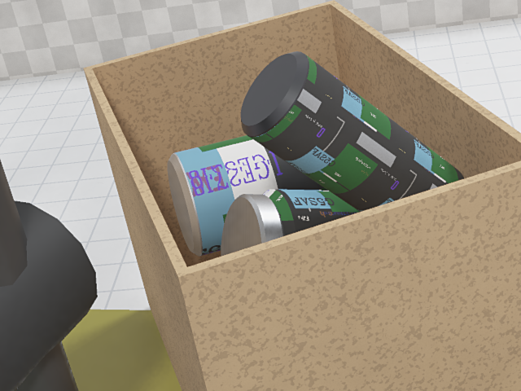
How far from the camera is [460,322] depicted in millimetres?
510

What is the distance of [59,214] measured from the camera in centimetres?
96.9

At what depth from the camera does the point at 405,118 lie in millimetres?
645

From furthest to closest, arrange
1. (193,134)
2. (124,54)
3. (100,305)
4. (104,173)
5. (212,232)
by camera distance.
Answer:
1. (124,54)
2. (104,173)
3. (100,305)
4. (193,134)
5. (212,232)

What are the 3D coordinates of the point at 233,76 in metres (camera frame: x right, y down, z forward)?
(-0.021, -0.092, 0.728)

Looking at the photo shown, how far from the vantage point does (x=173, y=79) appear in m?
0.714

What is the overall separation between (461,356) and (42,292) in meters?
0.229

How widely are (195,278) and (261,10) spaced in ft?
2.774

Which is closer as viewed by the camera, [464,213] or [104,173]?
[464,213]

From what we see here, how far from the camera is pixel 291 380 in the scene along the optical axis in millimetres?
491

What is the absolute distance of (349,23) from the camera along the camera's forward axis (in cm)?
69.6

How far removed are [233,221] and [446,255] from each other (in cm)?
15.4

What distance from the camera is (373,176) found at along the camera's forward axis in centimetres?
51.1

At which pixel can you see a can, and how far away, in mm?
(338,136), 495 mm

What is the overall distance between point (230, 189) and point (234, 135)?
0.428ft

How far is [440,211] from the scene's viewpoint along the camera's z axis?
47.2cm

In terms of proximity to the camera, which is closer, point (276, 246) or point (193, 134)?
point (276, 246)

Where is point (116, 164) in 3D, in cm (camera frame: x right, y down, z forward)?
(-10.0, -2.2, 65.6)
